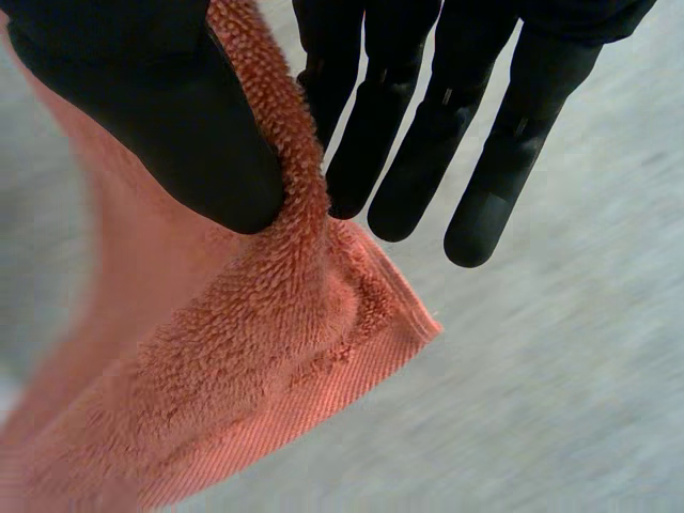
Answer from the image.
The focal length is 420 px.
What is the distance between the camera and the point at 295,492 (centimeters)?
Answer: roughly 49 cm
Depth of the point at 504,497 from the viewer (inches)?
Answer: roughly 20 in
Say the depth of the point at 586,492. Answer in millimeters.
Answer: roughly 516 mm
